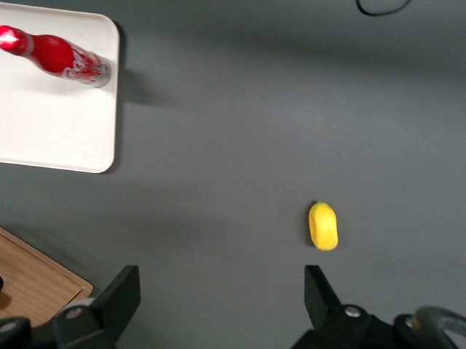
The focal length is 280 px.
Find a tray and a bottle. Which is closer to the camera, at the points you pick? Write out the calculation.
Tray: at (57, 121), depth ≈ 49.2 cm
Bottle: at (59, 57), depth ≈ 35.6 cm
Compare the depths: 35.6 < 49.2
Closer to the camera: bottle
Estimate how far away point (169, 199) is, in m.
0.511
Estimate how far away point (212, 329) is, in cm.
55.1
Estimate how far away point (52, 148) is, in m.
0.499
